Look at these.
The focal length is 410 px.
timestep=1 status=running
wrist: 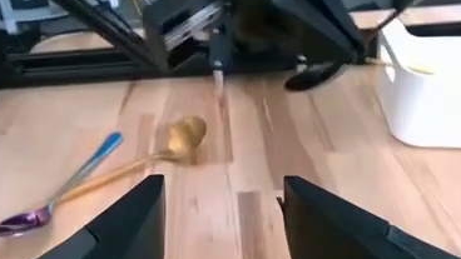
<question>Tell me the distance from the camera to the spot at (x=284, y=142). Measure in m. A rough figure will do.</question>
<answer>The spot at (x=284, y=142) sits about 0.42 m away.</answer>
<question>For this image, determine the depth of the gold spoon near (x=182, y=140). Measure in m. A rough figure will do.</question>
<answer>Close to 0.41 m.</answer>
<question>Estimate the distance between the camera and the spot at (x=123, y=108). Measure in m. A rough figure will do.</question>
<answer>Depth: 0.48 m.</answer>
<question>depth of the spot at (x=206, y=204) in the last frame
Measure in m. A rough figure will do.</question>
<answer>Approximately 0.36 m.</answer>
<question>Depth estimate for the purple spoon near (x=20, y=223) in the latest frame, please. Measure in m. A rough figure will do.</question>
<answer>I'd estimate 0.33 m.</answer>
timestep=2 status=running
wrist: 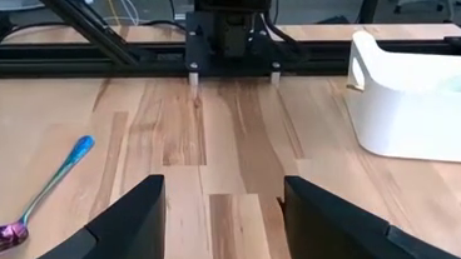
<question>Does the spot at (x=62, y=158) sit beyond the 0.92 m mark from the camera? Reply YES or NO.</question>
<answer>NO</answer>
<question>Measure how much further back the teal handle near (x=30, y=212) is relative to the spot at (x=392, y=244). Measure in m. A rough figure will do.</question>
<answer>Looks like 0.26 m.</answer>
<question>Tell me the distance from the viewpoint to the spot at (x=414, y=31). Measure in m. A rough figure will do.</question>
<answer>It's about 0.70 m away.</answer>
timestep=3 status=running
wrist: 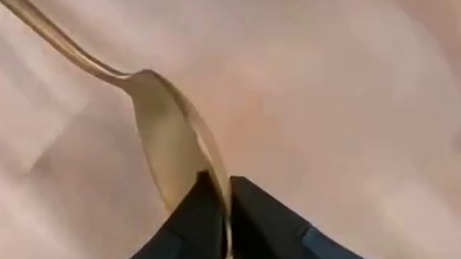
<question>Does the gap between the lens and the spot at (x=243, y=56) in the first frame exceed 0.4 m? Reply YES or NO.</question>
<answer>YES</answer>
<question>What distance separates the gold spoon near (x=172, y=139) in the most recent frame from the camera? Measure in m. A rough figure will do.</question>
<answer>Maybe 0.12 m.</answer>
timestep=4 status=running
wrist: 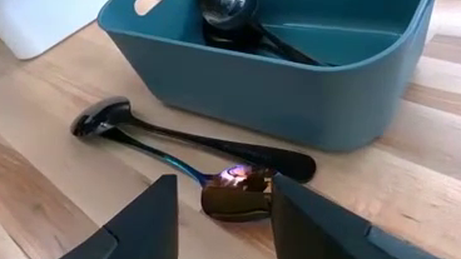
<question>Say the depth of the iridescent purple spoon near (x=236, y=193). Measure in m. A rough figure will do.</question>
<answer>Its depth is about 0.22 m.</answer>
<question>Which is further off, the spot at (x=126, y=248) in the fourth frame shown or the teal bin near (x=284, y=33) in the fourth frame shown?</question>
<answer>The more distant is the teal bin near (x=284, y=33) in the fourth frame shown.</answer>
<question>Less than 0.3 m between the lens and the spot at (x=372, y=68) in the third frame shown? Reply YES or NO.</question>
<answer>YES</answer>
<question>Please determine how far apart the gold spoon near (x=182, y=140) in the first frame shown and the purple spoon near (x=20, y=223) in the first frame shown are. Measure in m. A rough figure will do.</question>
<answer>I get 0.17 m.</answer>
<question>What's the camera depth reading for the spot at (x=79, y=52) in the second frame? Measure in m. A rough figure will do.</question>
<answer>Roughly 0.55 m from the viewpoint.</answer>
